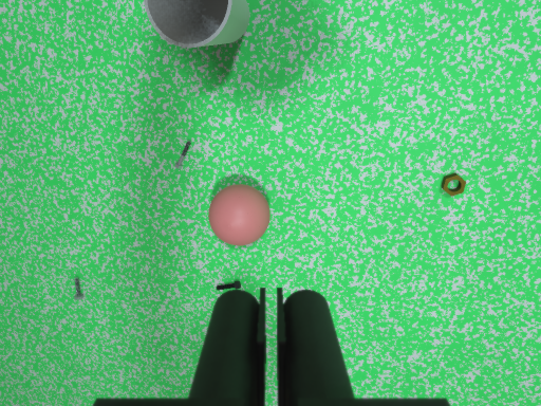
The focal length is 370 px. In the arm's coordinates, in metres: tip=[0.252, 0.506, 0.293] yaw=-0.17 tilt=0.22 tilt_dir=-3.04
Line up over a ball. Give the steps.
Ball: pixel (239, 215)
Going straight down, the gripper lands at: (334, 142)
Offset right in the image ≈ -0.087 m
Offset up in the image ≈ -0.065 m
Image right, in the arm's axes = (cos(yaw), sin(yaw)) = (cos(-0.17), sin(-0.17)) = (0.986, -0.169)
Image up, in the arm's axes = (-sin(yaw), cos(yaw)) = (0.169, 0.986)
Move = offset right · image right + offset up · image up = -0.087 · (0.986, -0.169) + (-0.065) · (0.169, 0.986) = (-0.097, -0.049) m
New position = tip + move = (0.252, 0.506) + (-0.097, -0.049) = (0.155, 0.457) m
Length of the move = √((-0.097)² + (-0.049)²) = 0.109 m
Already lined up (within 0.02 m)? 0.109 ≥ 0.02, so no
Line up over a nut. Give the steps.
Nut: pixel (458, 188)
Going straight down, the gripper lands at: (334, 142)
Offset right in the image ≈ 0.126 m
Offset up in the image ≈ -0.041 m
Image right, in the arm's axes = (cos(yaw), sin(yaw)) = (cos(-0.17), sin(-0.17)) = (0.986, -0.169)
Image up, in the arm's axes = (-sin(yaw), cos(yaw)) = (0.169, 0.986)
Move = offset right · image right + offset up · image up = 0.126 · (0.986, -0.169) + (-0.041) · (0.169, 0.986) = (0.117, -0.062) m
New position = tip + move = (0.252, 0.506) + (0.117, -0.062) = (0.369, 0.444) m
Length of the move = √(0.117² + (-0.062)²) = 0.132 m
Already lined up (within 0.02 m)? 0.132 ≥ 0.02, so no
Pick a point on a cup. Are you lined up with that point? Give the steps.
Cup: pixel (199, 20)
Going straight down, the gripper lands at: (334, 142)
Offset right in the image ≈ -0.139 m
Offset up in the image ≈ 0.120 m
Image right, in the arm's axes = (cos(yaw), sin(yaw)) = (cos(-0.17), sin(-0.17)) = (0.986, -0.169)
Image up, in the arm's axes = (-sin(yaw), cos(yaw)) = (0.169, 0.986)
Move = offset right · image right + offset up · image up = -0.139 · (0.986, -0.169) + 0.120 · (0.169, 0.986) = (-0.117, 0.142) m
New position = tip + move = (0.252, 0.506) + (-0.117, 0.142) = (0.135, 0.648) m
Length of the move = √((-0.117)² + 0.142²) = 0.184 m
Lined up (within 0.02 m)? 0.184 ≥ 0.02, so no
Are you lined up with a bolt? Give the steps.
Bolt: pixel (182, 157)
Going straight down, the gripper lands at: (334, 142)
Offset right in the image ≈ -0.171 m
Offset up in the image ≈ -0.020 m
Image right, in the arm's axes = (cos(yaw), sin(yaw)) = (cos(-0.17), sin(-0.17)) = (0.986, -0.169)
Image up, in the arm's axes = (-sin(yaw), cos(yaw)) = (0.169, 0.986)
Move = offset right · image right + offset up · image up = -0.171 · (0.986, -0.169) + (-0.020) · (0.169, 0.986) = (-0.172, 0.009) m
New position = tip + move = (0.252, 0.506) + (-0.172, 0.009) = (0.080, 0.515) m
Length of the move = √((-0.172)² + 0.009²) = 0.172 m
Lined up (within 0.02 m)? 0.172 ≥ 0.02, so no
